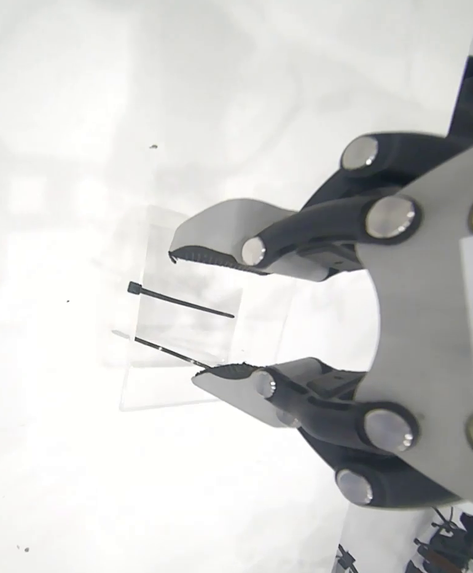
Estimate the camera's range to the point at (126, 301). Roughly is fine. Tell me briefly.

Approximately 15 centimeters.

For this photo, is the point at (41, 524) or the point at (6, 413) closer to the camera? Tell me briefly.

The point at (6, 413).

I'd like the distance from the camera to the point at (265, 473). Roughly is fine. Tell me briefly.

27 centimeters, roughly.

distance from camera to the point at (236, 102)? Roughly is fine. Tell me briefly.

17 centimeters or so.

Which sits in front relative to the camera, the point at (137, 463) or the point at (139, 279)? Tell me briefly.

the point at (139, 279)

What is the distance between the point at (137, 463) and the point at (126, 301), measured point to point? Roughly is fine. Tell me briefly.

I'd say 12 centimeters.

